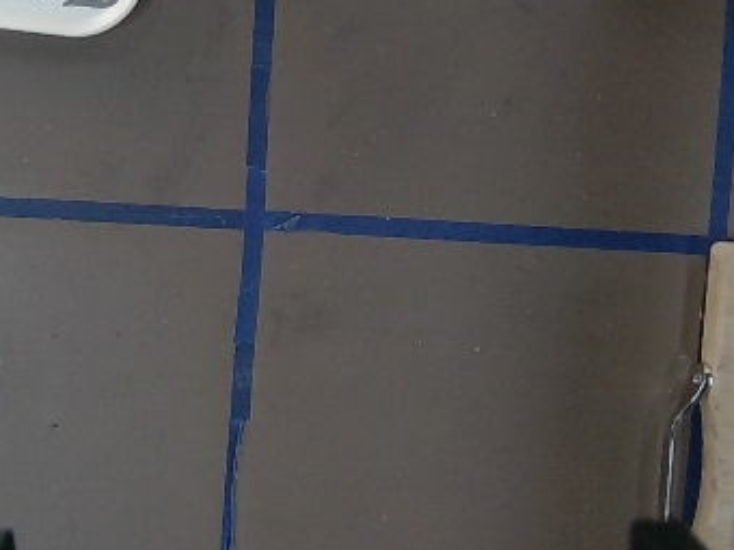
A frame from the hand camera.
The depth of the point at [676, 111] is 21 inches.
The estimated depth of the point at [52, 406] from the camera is 20 inches.
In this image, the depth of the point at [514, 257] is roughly 21 inches.
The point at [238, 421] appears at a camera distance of 20 inches.
